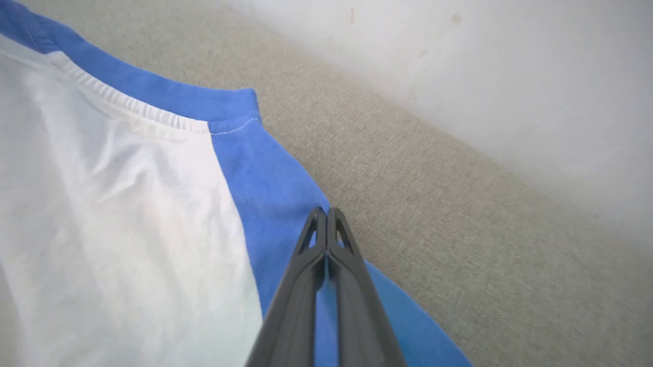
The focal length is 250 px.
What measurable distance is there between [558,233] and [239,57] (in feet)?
1.092

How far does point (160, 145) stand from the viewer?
18.2 cm

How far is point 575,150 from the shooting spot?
26.7cm

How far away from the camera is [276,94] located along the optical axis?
0.236 m

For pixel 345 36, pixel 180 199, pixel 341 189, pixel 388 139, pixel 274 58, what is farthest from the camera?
pixel 345 36

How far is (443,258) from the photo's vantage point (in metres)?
0.178

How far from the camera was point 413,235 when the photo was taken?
0.603 ft

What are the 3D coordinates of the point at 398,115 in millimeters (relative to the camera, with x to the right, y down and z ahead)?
(71, -64, 242)

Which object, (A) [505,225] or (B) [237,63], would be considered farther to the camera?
(B) [237,63]

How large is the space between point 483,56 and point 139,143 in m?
0.324

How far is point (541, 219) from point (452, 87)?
177 mm

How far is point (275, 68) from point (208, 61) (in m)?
0.065

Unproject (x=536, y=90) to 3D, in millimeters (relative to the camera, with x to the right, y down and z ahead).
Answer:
(217, -94, 249)

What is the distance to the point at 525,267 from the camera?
7.21 inches

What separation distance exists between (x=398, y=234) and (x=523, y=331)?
103 millimetres

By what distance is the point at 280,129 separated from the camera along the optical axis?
21.5cm

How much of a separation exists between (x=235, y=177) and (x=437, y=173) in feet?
0.533

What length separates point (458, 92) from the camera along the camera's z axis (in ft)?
0.989

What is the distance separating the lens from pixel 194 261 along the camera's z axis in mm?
149

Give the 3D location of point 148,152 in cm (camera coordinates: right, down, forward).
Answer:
(-12.5, -2.1, 17.7)

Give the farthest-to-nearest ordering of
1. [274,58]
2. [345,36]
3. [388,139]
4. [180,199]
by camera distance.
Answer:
[345,36] → [274,58] → [388,139] → [180,199]

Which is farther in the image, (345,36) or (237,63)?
(345,36)

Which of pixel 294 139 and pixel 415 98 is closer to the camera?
pixel 294 139
